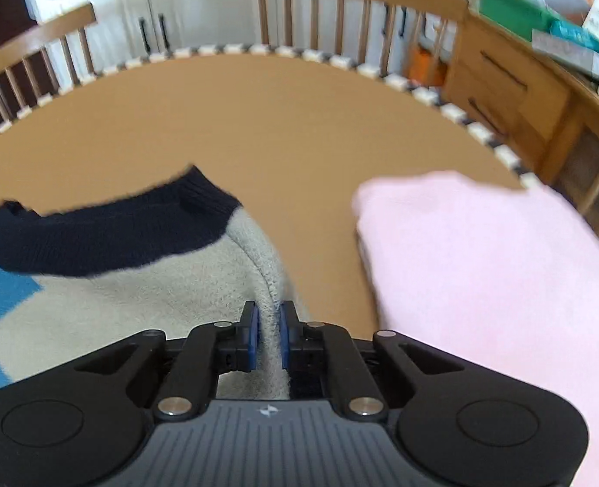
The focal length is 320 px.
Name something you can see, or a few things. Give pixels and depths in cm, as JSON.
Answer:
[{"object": "wooden sideboard", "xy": [512, 87], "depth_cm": 54.7}, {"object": "round wooden desk", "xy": [264, 117], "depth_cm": 31.5}]

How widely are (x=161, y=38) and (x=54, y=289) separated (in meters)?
1.007

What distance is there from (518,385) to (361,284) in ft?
0.485

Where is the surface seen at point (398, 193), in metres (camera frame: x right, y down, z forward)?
(0.078, -0.039, 0.245)

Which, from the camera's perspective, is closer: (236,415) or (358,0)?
(236,415)

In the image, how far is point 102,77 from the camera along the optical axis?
0.406 metres

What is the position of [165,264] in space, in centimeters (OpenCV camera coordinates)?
(-7.4, 1.2, 16.9)

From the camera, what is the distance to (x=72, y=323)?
0.494 feet

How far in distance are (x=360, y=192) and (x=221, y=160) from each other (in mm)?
122

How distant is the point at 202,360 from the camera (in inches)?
2.89

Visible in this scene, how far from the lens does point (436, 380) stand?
2.54 inches

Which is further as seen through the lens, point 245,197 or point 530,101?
point 530,101

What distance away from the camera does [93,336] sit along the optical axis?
0.148 m

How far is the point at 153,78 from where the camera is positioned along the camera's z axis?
38.6 centimetres

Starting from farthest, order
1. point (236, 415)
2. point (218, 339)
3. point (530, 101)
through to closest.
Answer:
1. point (530, 101)
2. point (218, 339)
3. point (236, 415)

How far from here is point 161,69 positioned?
1.322ft

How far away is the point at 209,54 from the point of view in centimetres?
43.1

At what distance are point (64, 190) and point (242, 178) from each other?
0.177 metres
